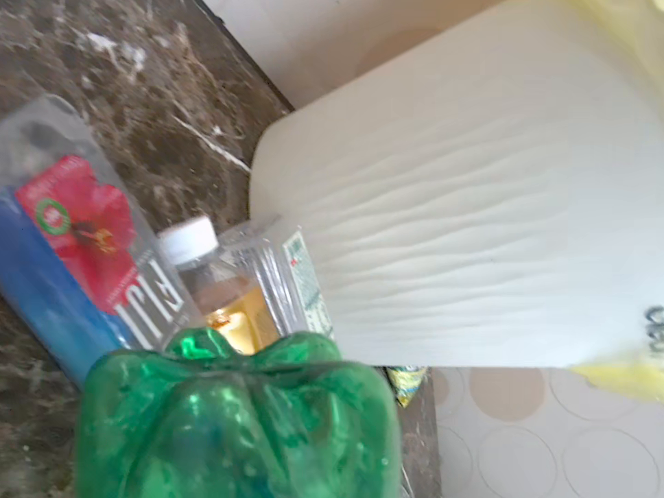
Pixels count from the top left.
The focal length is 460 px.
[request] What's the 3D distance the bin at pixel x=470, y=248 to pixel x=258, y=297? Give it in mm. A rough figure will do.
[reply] 127 millimetres.
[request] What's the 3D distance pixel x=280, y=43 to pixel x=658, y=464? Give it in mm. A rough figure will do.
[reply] 698 millimetres.
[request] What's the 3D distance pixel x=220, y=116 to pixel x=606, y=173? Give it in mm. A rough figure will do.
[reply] 239 millimetres.
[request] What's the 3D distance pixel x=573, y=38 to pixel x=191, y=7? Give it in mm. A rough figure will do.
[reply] 240 millimetres.
